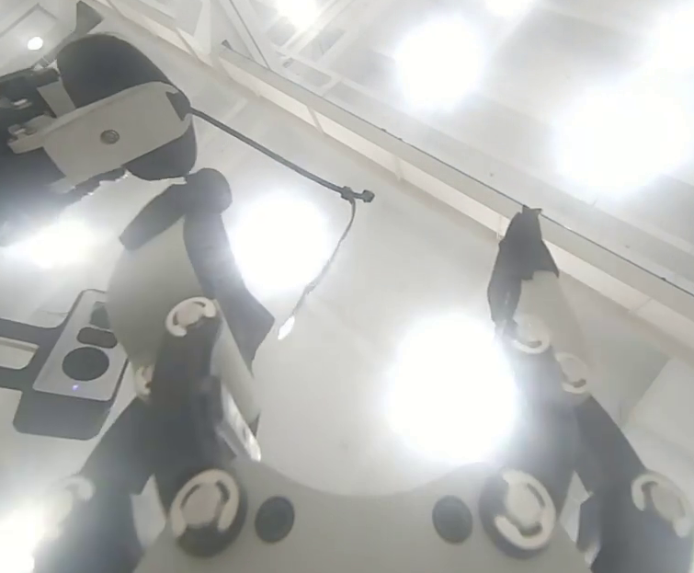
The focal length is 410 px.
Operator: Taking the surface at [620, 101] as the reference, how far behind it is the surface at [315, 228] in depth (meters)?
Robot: 1.20
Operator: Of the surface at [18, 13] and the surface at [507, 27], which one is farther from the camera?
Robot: surface at [18, 13]
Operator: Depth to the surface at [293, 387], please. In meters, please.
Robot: 4.50
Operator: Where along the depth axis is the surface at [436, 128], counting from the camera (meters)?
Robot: 4.34
